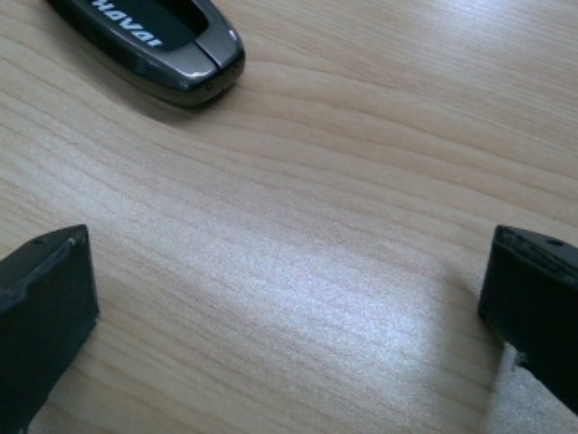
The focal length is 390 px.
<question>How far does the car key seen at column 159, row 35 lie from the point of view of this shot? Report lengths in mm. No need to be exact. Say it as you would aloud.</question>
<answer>One hundred eighteen millimetres</answer>
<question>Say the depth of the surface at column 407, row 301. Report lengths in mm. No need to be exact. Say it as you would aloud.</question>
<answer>One hundred three millimetres</answer>
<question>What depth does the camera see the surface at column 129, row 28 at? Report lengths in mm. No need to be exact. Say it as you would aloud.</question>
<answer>One hundred eighteen millimetres</answer>
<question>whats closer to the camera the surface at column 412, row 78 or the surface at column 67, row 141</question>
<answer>The surface at column 67, row 141</answer>
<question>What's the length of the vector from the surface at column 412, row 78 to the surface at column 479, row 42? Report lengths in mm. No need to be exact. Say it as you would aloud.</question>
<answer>Thirty-three millimetres</answer>
